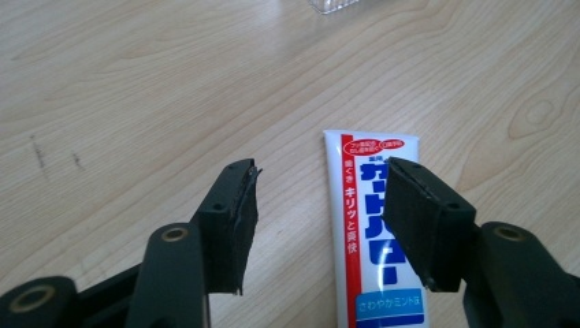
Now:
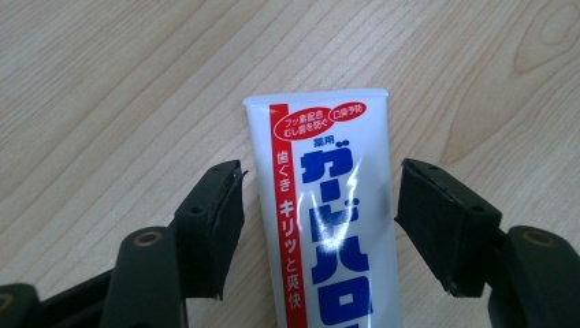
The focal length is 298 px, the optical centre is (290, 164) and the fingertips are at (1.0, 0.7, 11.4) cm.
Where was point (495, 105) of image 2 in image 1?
[496, 157]
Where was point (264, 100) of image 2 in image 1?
[337, 131]
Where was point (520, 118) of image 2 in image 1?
[514, 167]
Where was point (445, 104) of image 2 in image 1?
[459, 152]
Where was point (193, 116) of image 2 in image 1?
[286, 138]
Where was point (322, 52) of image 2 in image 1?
[375, 110]
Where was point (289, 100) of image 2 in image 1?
[353, 133]
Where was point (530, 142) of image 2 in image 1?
[522, 184]
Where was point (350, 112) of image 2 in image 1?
[394, 144]
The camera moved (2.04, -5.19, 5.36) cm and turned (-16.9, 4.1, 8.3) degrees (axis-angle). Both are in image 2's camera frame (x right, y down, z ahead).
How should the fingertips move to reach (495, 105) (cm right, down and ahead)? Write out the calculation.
Match in image 1: (496, 157)
Lens distortion: small
Corrected for the turn = (496, 157) rotated by (16.9, -4.1, -8.3) degrees = (469, 39)
Disparity in y = 39 - 105 = -66 px
Pixels from centre = 39 - 164 = -125 px
Depth = (focal length × move down - pixels from centre × move ahead) / disparity = (298 × (-5.19) - (-125) × 5.36) / (-66) = (-1546.62 - (-670)) / (-66) = -876.62 / (-66) = 13.3 cm
Right of the camera ≈ 9.3 cm
Down from the camera ≈ -2.6 cm
From the fingertips = (right, down, depth) - fingertips = (9.3, -2.6, 13.3) - (1.0, 0.7, 11.4) = (8.3, -3.3, 1.9) cm
Between the fingers? no
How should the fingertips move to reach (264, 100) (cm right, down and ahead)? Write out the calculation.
Match in image 1: (337, 131)
Lens distortion: small
Corrected for the turn = (337, 131) rotated by (16.9, -4.1, -8.3) degrees = (306, 32)
Disparity in y = 32 - 100 = -68 px
Pixels from centre = 32 - 164 = -132 px
Depth = (focal length × move down - pixels from centre × move ahead) / disparity = (298 × (-5.19) - (-132) × 5.36) / (-68) = (-1546.62 - (-707.52)) / (-68) = -839.1 / (-68) = 12.3 cm
Right of the camera = (x - centre x) × depth / focal length = (264 - 290) × 12.3 / 298 = -1.1 cm
Down from the camera = (y - centre y) × depth / focal length = (100 - 164) × 12.3 / 298 = -2.6 cm
From the fingertips = (right, down, depth) - fingertips = (-1.1, -2.6, 12.3) - (1.0, 0.7, 11.4) = (-2.1, -3.3, 0.9) cm
Between the fingers? no
